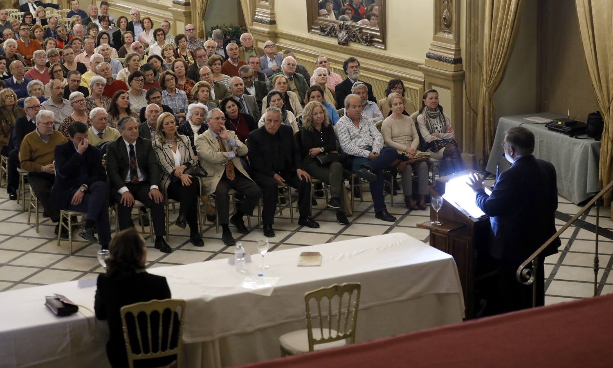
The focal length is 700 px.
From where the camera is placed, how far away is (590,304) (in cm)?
302

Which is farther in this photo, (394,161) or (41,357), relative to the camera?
(394,161)

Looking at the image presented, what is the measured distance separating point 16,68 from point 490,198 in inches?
284

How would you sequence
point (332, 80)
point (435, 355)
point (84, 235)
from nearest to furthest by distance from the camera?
point (435, 355) → point (84, 235) → point (332, 80)

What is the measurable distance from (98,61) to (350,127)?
409cm

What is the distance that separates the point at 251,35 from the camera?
11.0 meters

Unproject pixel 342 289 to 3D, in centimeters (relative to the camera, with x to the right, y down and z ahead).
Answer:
(18, 54, 358)

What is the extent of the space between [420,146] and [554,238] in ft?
12.7

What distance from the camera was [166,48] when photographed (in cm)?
1041

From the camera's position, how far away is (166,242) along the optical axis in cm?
671

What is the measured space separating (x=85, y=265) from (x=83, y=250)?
413 mm

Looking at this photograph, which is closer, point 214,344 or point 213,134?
point 214,344

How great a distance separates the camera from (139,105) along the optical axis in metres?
8.13

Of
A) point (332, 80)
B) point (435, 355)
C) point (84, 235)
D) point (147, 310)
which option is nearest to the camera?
point (435, 355)

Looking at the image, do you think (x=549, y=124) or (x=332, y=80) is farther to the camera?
(x=332, y=80)

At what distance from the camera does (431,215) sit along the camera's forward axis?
4.80 m

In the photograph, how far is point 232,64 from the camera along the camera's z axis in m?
10.2

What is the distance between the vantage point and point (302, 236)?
265 inches

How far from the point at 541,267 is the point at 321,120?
129 inches

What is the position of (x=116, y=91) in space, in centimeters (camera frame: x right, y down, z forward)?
(-217, -106, 800)

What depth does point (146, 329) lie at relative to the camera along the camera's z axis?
11.6 ft

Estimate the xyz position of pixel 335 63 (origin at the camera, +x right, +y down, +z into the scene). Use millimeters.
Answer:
(475, -1943, 11266)

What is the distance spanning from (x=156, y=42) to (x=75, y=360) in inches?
396
